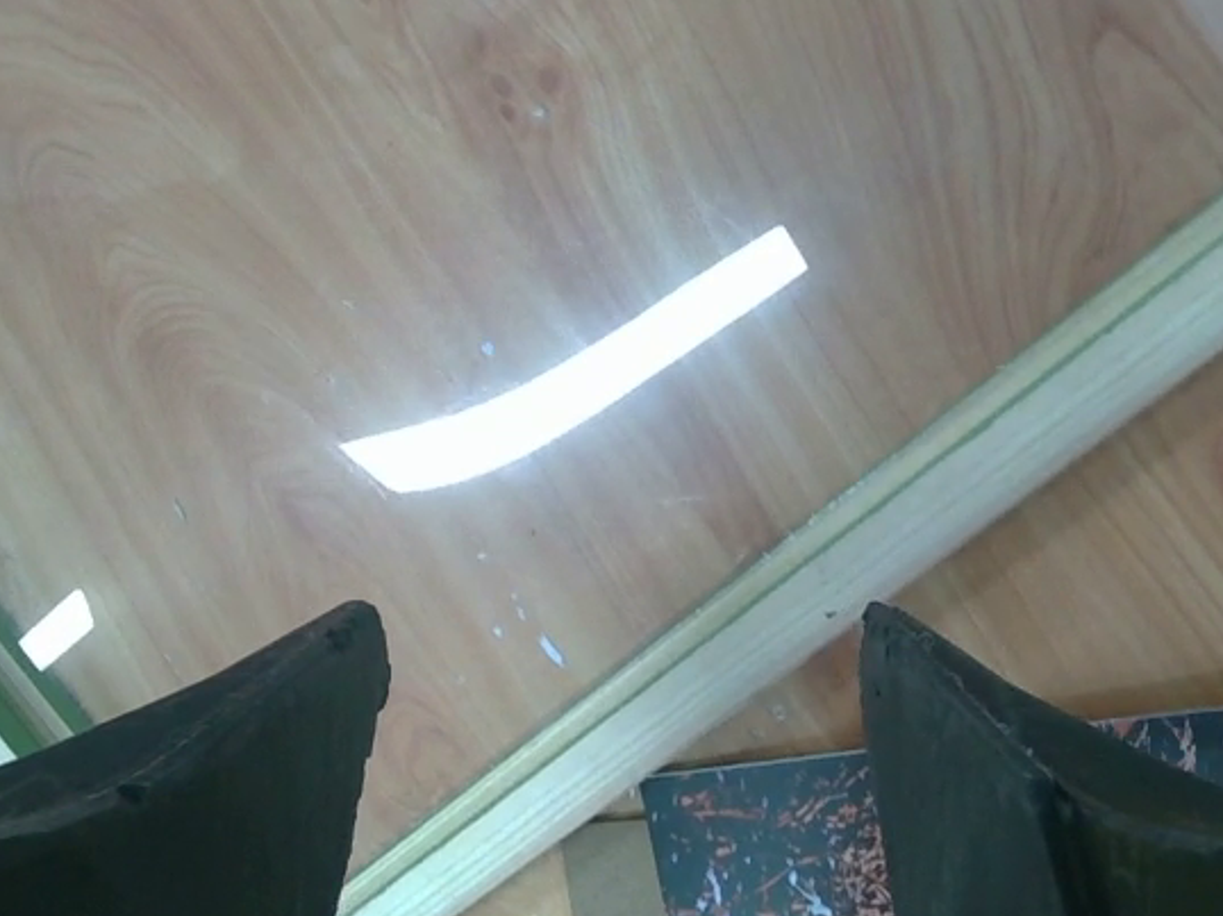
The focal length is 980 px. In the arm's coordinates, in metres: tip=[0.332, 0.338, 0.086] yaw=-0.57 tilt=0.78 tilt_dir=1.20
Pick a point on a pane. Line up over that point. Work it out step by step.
Pane: at (160, 232)
Spot straight below the gripper: (685, 557)
Offset right in the picture ≈ -0.127 m
Offset up in the picture ≈ 0.076 m
Picture right, in the arm's axes = (cos(yaw), sin(yaw)) = (cos(-0.57), sin(-0.57)) = (0.842, -0.540)
Picture up, in the arm's axes = (-sin(yaw), cos(yaw)) = (0.540, 0.842)
Move = offset right * picture right + offset up * picture up = -0.127 * (0.842, -0.540) + 0.076 * (0.540, 0.842) = (-0.066, 0.133) m
Goal = tip + move = (0.332, 0.338) + (-0.066, 0.133) = (0.266, 0.471) m
Distance to move = sqrt((-0.066)^2 + 0.133^2) = 0.148 m
Lined up before moving (within 0.02 m)? 0.148 >= 0.02, so no
